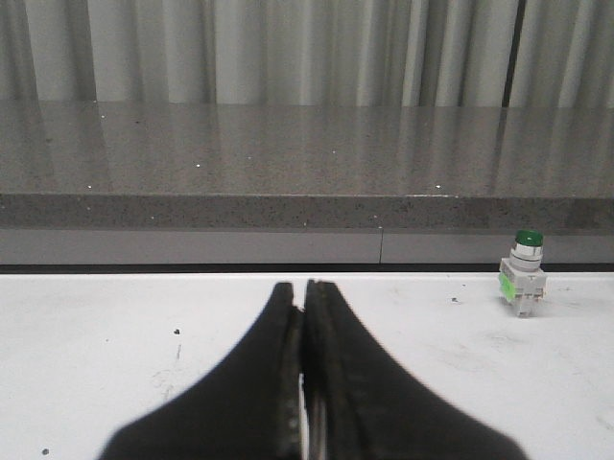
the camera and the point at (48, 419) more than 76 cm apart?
no
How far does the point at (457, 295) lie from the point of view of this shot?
It's 0.498 m away.
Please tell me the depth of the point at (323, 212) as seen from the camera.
The point at (323, 212) sits about 0.511 m away.
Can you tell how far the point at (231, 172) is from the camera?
Estimated at 0.581 m.
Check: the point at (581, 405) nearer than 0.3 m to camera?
no
